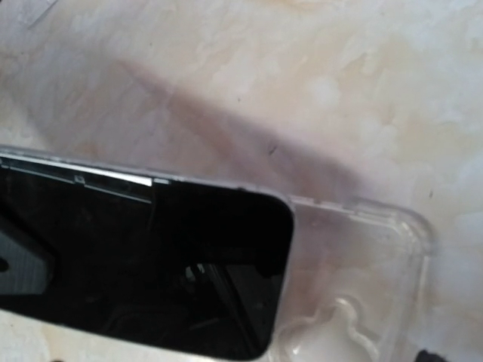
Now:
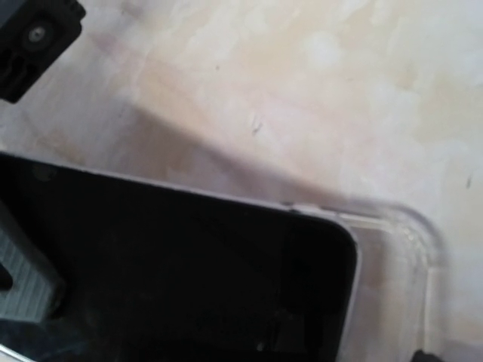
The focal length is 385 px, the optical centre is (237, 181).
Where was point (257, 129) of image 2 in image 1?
[272, 150]
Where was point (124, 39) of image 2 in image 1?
[153, 68]
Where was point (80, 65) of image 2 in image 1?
[110, 87]
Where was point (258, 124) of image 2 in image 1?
[273, 146]
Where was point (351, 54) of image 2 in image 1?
[346, 96]
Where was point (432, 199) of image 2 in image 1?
[404, 205]
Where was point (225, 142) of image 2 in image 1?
[246, 159]
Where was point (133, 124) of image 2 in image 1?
[164, 142]
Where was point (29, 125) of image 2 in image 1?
[57, 137]
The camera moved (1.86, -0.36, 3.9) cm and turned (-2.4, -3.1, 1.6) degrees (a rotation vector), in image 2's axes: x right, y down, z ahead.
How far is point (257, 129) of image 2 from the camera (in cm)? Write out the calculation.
Same point in image 1: (272, 150)
Lens distortion: small
Without the rotation = (272, 150) rotated by (2.4, 3.1, -1.6) degrees = (292, 132)
Disparity in x = 292 - 257 = 35 px
Pixels from centre = 292 - 237 = 55 px
Depth = (focal length · move right - pixels from centre · move ahead) / disparity = (385 · 1.86 - 55 · 3.9) / 35 = (716.1 - 214.5) / 35 = 501.6 / 35 = 14.3 cm
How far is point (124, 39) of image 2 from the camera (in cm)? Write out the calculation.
Same point in image 1: (153, 68)
Lens distortion: too large to triangulate
Depth by eye ≈ 19.9 cm
